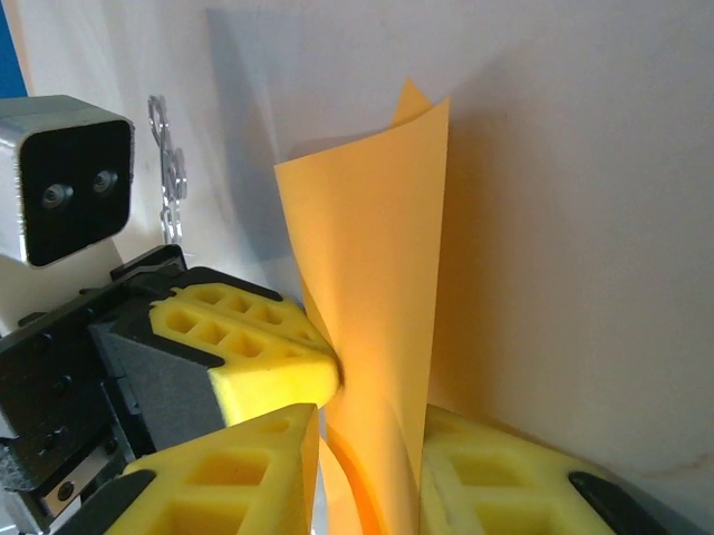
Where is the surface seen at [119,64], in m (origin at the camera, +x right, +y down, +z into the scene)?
(-0.333, -0.288, 0.615)

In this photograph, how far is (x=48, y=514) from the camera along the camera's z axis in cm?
13.7

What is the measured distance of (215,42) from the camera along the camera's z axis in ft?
0.65

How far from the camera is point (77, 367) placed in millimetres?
140

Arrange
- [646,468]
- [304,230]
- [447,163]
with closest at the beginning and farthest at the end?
1. [646,468]
2. [447,163]
3. [304,230]

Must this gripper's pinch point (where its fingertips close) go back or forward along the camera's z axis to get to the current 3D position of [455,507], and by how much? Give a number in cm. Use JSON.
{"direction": "back", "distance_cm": 3.8}

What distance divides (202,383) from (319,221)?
0.191 ft

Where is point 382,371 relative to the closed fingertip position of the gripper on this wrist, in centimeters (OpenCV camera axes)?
(0.5, -1.0, 0.6)

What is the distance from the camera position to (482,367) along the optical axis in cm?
8.4

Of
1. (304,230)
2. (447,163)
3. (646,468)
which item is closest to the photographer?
(646,468)

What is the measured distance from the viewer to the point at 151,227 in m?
0.70

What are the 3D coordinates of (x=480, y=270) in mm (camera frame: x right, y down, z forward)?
(23, 1, 79)

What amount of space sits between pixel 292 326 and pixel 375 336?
0.187ft

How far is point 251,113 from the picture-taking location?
0.17 meters

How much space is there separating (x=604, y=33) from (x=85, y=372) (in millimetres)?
162

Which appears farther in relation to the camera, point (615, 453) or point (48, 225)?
point (48, 225)

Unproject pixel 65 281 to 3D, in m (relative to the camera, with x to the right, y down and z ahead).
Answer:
(-0.110, 0.005, 0.165)

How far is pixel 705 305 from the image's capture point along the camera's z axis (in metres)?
0.05

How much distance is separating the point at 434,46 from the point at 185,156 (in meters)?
0.30

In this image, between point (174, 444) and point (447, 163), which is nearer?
point (447, 163)

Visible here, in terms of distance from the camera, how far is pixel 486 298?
3.10 inches

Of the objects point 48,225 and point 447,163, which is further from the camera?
point 48,225

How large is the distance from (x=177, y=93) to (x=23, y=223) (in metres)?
0.22

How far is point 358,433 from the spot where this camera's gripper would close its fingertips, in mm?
34

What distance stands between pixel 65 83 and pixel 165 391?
0.65 metres

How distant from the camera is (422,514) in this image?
6.9 centimetres

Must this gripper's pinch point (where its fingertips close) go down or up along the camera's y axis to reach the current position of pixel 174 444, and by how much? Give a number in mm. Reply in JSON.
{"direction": "down", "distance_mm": 24}
